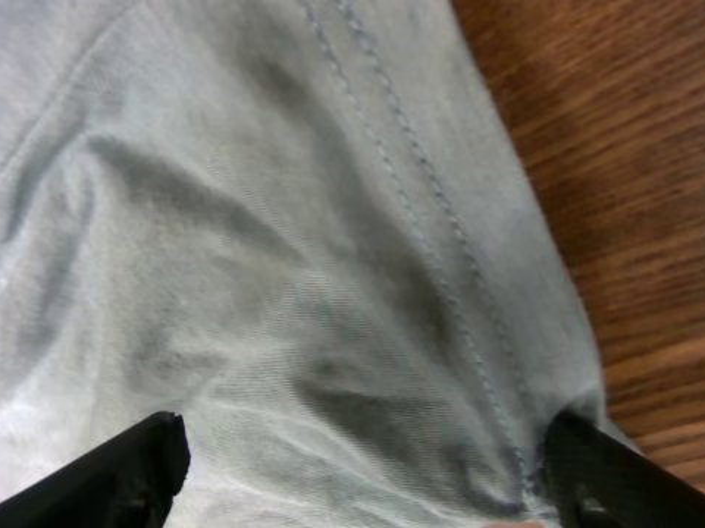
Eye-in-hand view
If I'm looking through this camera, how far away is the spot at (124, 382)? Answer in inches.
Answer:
Its depth is about 5.3 inches.
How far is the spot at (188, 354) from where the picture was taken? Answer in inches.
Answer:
About 4.8 inches.
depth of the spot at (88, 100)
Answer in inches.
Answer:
It's 4.2 inches away.
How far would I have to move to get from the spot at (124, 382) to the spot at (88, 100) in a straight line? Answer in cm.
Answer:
It's about 7.6 centimetres.
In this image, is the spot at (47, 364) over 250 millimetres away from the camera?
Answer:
nope
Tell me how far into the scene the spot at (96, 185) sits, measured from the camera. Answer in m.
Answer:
I'd estimate 0.114 metres.
